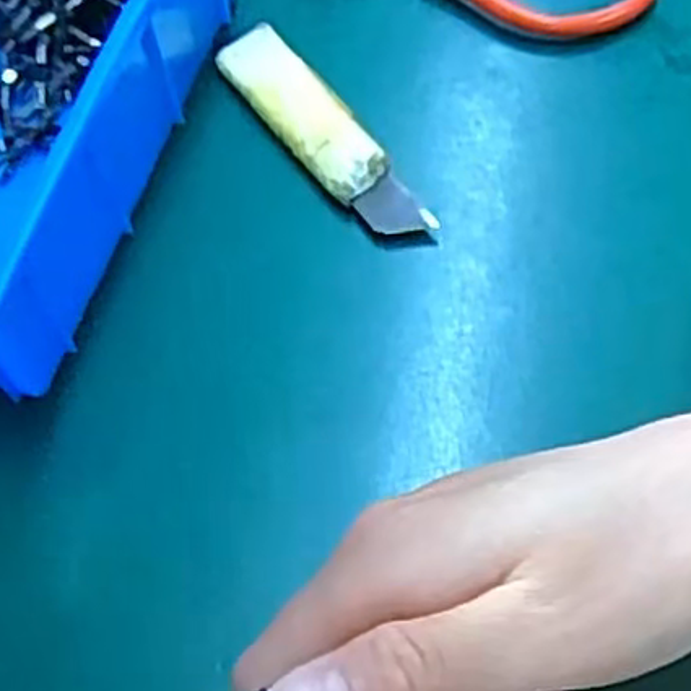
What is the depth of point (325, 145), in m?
0.381
